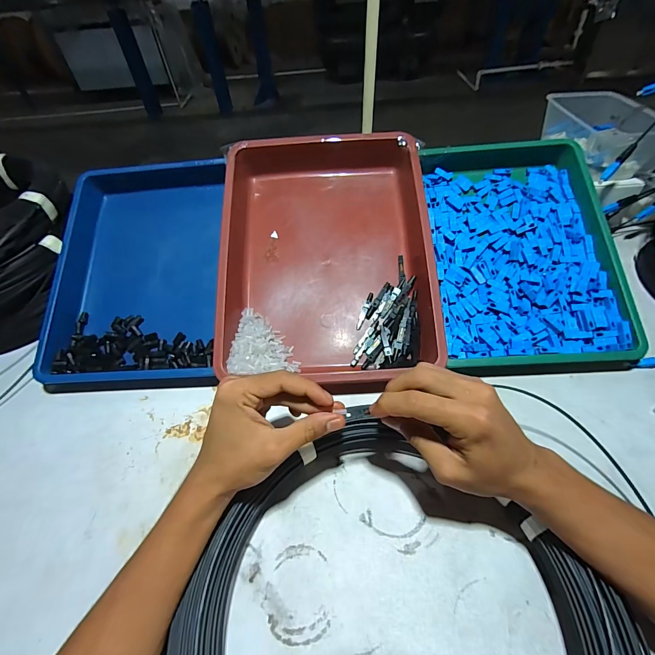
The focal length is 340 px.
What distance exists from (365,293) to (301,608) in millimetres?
337

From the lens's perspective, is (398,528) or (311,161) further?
(311,161)

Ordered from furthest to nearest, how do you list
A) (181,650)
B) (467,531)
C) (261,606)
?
(467,531)
(261,606)
(181,650)

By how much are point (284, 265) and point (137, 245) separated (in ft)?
0.73

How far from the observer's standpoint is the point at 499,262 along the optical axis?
44.6 centimetres

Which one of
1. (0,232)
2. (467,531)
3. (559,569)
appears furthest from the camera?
(0,232)

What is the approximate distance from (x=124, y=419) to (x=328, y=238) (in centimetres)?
34.8

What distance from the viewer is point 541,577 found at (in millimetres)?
275

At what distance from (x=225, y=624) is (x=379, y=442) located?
0.20 m

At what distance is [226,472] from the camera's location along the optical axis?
0.25 metres

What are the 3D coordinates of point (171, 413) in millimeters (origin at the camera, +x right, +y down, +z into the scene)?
(-184, 102, 398)

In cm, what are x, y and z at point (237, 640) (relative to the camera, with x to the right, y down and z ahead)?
(-7.0, 24.3, 26.1)

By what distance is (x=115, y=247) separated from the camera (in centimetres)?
49.6

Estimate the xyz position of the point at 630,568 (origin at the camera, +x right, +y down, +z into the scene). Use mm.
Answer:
(194, 154, 215)

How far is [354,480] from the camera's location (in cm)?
33.7

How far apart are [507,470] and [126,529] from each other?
34.0 cm

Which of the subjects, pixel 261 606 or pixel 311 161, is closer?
pixel 261 606

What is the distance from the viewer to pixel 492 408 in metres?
0.23

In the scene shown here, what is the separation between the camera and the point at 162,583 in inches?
9.17

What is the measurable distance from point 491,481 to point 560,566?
0.296 feet

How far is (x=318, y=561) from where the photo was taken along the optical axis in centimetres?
29.3

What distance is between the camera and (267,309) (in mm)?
455

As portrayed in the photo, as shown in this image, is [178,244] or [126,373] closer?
[126,373]
